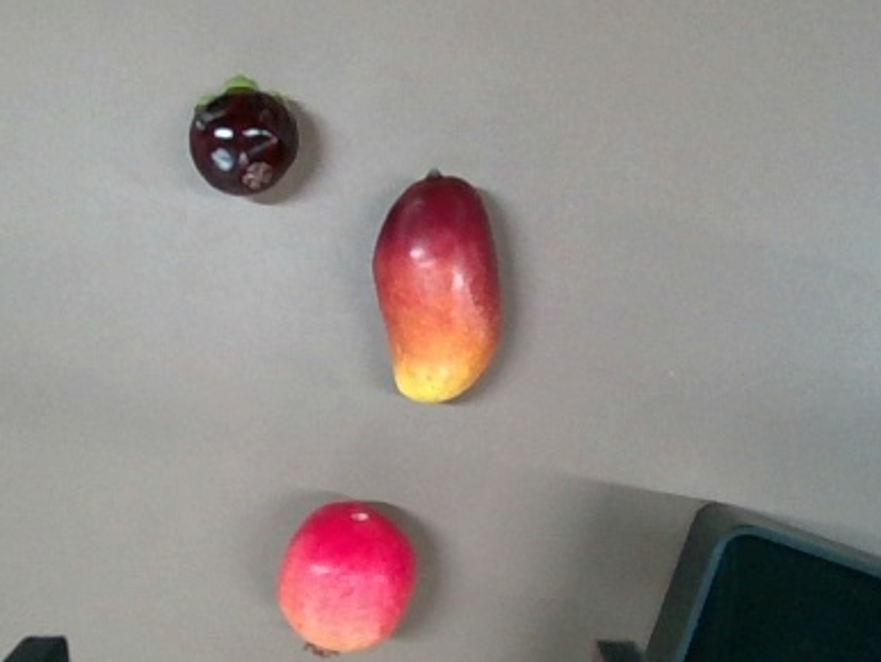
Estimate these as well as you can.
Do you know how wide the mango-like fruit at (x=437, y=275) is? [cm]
6.5 centimeters
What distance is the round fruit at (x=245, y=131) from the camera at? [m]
0.482 meters
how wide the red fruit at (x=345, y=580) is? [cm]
7.3 centimeters
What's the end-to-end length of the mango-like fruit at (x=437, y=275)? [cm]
11.6 centimeters
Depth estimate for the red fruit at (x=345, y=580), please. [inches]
18.2 inches
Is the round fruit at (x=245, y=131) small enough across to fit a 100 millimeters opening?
yes
